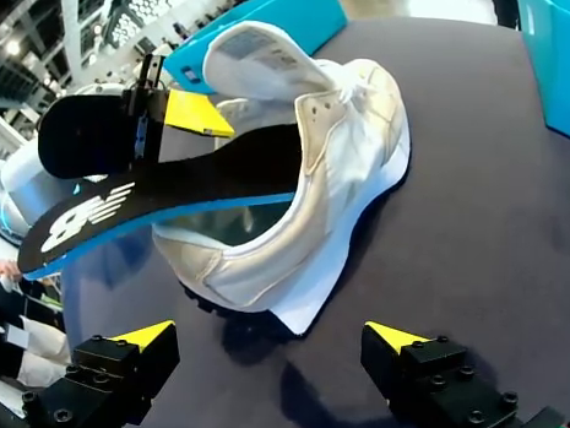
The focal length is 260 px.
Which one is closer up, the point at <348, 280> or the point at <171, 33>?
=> point at <348, 280>
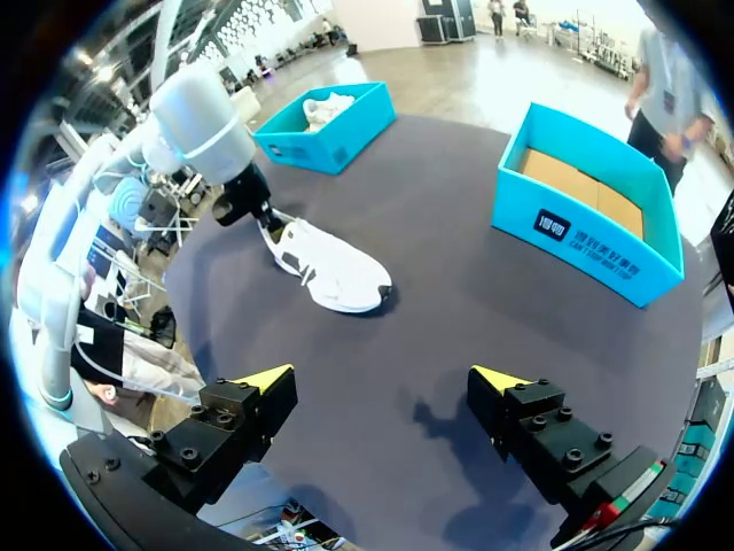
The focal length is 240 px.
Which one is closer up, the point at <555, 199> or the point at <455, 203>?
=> point at <555, 199>
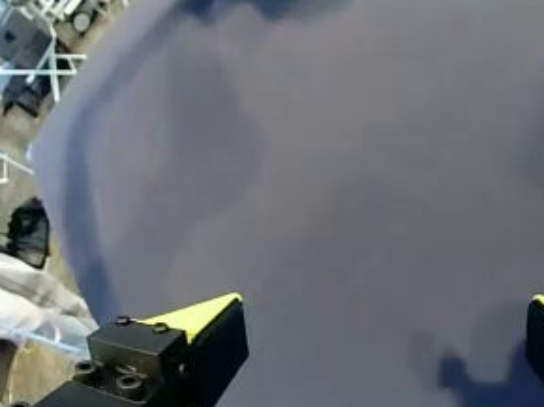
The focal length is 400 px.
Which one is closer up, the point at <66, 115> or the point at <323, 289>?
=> point at <323, 289>
